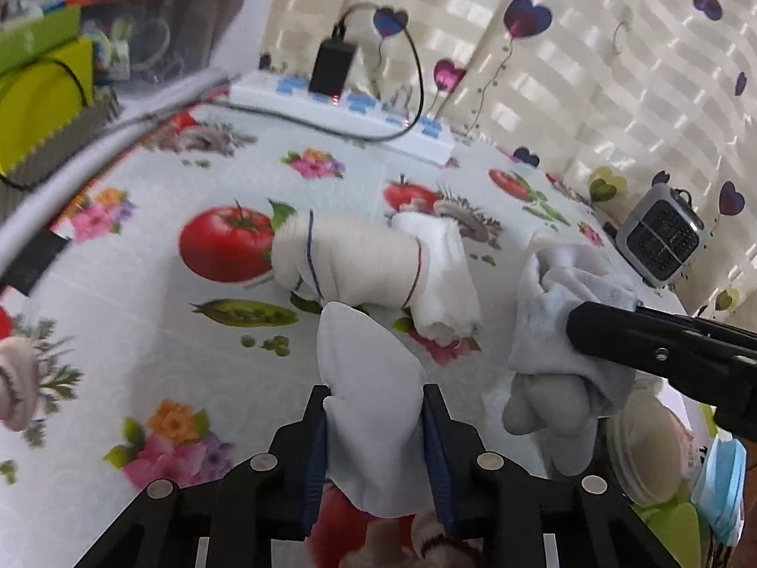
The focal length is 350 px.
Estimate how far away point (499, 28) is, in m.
0.313
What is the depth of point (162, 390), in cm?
13.9
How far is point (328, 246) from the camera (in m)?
0.158
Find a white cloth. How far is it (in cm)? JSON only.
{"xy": [374, 379], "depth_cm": 10.7}
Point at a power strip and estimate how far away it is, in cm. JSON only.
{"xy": [352, 113], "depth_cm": 32.9}
